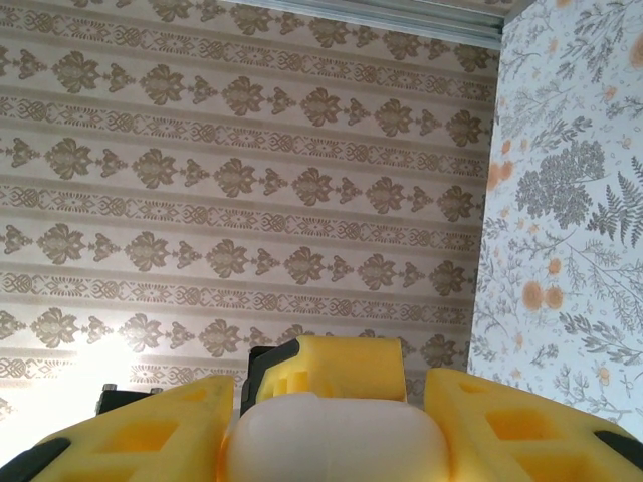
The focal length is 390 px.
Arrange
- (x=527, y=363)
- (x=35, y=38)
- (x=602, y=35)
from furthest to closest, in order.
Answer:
(x=35, y=38) > (x=527, y=363) > (x=602, y=35)

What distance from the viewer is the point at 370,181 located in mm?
715

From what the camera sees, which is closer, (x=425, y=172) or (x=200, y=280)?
(x=200, y=280)

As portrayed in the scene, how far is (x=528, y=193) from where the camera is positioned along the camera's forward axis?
1.815 ft

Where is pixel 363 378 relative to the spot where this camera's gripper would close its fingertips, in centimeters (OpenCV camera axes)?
(1.0, 0.3, 1.8)

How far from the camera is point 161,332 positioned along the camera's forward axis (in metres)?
0.676

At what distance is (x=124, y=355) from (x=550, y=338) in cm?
65.7

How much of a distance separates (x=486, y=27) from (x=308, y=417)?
81.8 cm

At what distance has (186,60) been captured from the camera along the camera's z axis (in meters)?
0.662

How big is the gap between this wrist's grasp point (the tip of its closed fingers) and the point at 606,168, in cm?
46.7

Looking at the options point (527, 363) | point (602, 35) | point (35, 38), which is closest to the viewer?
point (602, 35)

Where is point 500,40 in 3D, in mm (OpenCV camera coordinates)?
(325, -369, 716)

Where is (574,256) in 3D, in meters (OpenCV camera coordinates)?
(0.295, 0.019, 0.458)

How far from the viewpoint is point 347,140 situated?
27.81 inches

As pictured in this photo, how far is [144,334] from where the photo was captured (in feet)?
2.207

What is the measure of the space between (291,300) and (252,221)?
0.158 meters

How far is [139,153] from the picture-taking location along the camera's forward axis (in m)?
0.657

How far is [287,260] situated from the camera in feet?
2.302

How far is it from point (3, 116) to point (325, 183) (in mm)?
534

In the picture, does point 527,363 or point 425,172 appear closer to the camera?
point 527,363

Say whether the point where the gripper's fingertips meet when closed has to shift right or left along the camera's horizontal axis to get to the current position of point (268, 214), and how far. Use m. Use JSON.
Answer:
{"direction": "left", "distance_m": 0.099}

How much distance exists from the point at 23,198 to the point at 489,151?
0.821 meters

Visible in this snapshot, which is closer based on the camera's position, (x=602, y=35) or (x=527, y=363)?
(x=602, y=35)

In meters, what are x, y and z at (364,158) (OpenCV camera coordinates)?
(0.072, -0.150, 0.712)

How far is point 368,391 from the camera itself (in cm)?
10.8

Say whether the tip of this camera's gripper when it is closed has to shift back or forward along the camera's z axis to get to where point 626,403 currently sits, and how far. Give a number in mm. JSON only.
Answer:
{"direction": "forward", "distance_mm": 284}

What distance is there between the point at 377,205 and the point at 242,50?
358mm
